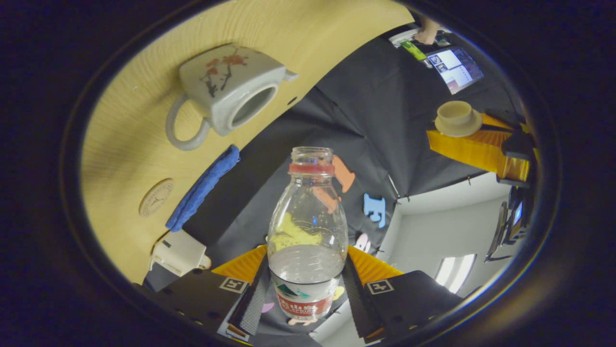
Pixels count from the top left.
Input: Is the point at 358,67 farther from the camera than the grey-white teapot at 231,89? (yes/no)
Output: yes
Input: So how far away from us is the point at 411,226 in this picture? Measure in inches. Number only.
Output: 82.8
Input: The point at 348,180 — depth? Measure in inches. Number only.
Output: 41.7
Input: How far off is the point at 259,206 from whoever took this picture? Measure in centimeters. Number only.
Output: 69.9
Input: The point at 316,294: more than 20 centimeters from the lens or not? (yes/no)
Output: no
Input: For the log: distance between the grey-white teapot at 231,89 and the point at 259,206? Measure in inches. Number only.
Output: 27.4
